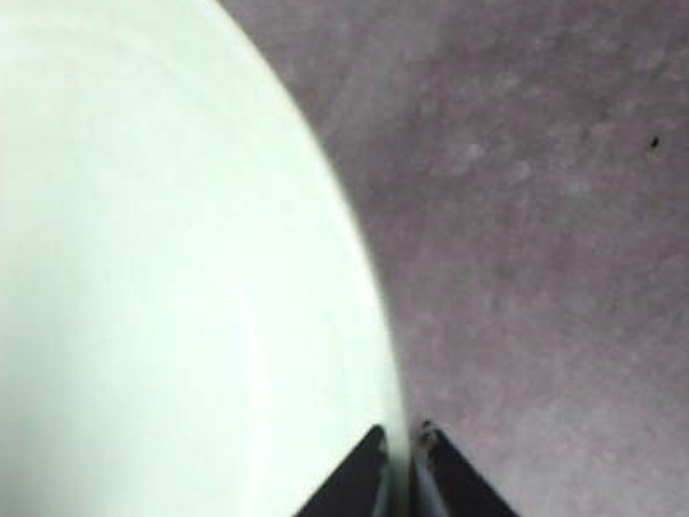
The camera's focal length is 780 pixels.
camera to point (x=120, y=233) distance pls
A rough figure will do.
Around 0.19m.
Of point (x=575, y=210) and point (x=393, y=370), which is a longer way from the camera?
Point (x=575, y=210).
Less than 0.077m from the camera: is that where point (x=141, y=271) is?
No.
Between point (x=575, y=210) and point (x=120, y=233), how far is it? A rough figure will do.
Around 0.20m.
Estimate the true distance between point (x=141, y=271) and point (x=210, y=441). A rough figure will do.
Around 0.04m.
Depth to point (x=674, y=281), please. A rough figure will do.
Around 0.30m.
